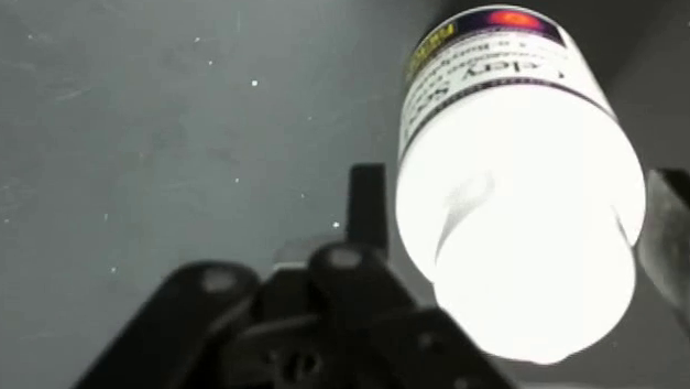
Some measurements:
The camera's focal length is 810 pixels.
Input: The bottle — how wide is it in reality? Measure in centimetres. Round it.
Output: 5 centimetres.
